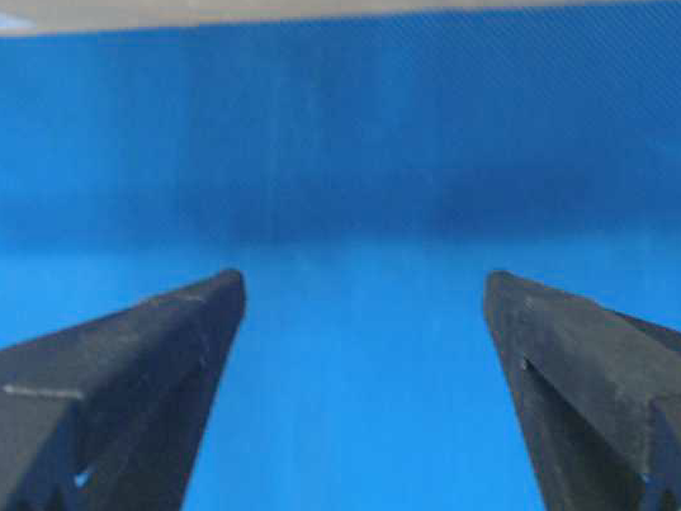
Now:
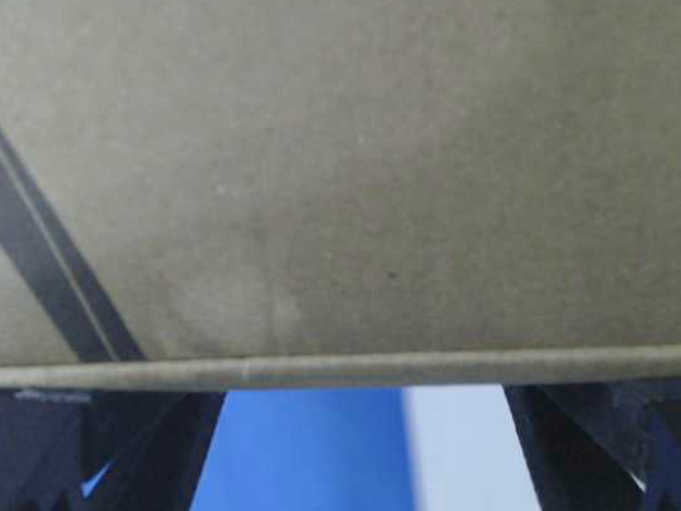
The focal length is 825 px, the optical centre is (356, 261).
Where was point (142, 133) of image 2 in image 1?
out of view
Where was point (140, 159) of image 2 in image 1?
out of view
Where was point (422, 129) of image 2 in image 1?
out of view
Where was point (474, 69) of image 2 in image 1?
out of view
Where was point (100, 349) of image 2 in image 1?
moved
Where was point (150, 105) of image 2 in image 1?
out of view
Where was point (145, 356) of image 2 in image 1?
moved
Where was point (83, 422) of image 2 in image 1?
on the gripper
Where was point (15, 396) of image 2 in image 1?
on the gripper
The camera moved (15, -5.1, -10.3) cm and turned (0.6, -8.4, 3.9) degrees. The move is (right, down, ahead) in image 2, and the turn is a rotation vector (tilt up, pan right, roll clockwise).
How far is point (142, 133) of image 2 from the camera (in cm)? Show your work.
Match in image 1: out of view, so can't triangulate
Depth by eye ~ 8.2 cm
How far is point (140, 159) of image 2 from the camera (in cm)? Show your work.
Match in image 1: out of view, so can't triangulate
Depth by eye ~ 8.4 cm
